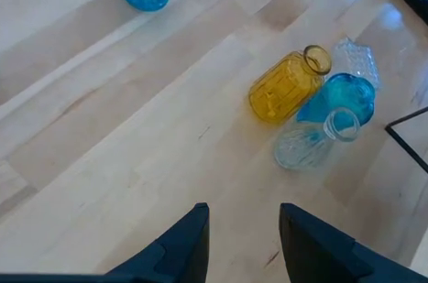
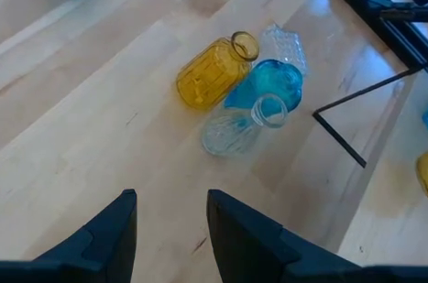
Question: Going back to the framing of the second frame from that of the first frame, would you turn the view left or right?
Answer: right

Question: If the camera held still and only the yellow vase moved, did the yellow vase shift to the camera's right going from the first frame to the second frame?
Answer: no

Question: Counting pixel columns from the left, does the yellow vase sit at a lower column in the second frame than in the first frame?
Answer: yes

